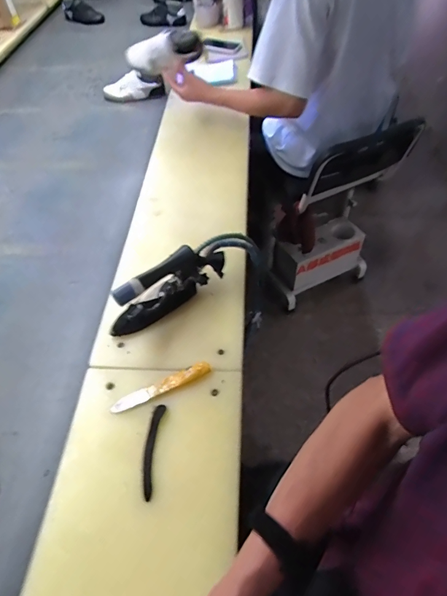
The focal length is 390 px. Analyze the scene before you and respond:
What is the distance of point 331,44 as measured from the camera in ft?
2.90

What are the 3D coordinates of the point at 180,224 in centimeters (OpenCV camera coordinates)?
(-9.9, -16.9, 88.8)

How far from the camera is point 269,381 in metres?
1.41

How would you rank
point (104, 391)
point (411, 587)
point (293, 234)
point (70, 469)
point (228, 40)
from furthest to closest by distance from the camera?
point (228, 40)
point (293, 234)
point (104, 391)
point (70, 469)
point (411, 587)

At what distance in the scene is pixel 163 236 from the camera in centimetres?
87.2

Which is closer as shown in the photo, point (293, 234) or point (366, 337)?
point (293, 234)

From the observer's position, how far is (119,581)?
480mm

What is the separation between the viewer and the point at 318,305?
1.65m

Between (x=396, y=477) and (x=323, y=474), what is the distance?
155mm

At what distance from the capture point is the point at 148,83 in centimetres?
130.4

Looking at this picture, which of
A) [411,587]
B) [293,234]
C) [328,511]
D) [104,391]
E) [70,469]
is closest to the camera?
[411,587]

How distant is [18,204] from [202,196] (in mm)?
498

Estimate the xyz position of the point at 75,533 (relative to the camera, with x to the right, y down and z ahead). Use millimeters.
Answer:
(-195, 311, 512)

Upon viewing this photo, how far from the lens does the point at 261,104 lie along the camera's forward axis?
42.37 inches

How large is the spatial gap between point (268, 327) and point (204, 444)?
97.8cm

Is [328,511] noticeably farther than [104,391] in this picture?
No

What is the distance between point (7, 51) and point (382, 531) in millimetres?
1882

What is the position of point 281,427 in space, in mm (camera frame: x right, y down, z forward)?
(201, 450, 1340)

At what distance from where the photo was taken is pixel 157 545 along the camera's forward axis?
504 mm

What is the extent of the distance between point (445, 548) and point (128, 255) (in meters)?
0.72

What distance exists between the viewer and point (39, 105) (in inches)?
52.18

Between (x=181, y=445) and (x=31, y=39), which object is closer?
(x=181, y=445)
